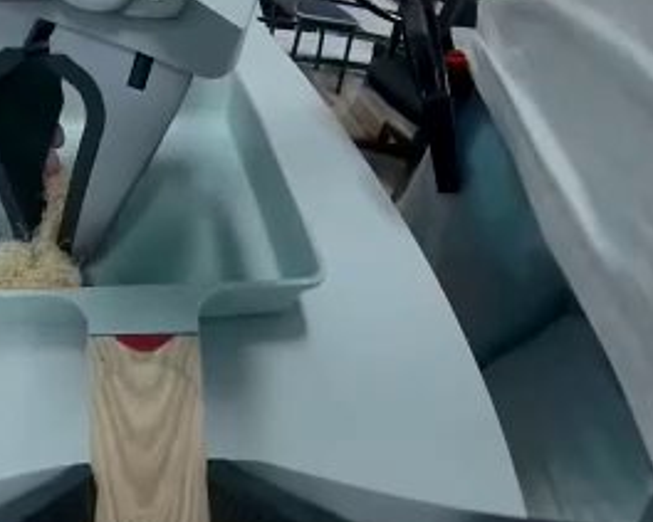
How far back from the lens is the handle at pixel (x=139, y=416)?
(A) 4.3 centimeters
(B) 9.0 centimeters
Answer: (B)
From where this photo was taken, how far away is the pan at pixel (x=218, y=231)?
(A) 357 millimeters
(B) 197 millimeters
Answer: (B)
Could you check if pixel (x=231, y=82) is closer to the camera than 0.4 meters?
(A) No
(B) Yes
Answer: (B)
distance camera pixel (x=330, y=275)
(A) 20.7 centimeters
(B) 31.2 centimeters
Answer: (A)
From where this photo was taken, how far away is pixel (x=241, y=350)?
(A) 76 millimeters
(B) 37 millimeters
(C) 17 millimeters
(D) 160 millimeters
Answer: (D)
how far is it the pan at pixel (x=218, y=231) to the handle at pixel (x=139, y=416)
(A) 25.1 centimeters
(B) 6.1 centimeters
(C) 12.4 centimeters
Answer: (C)
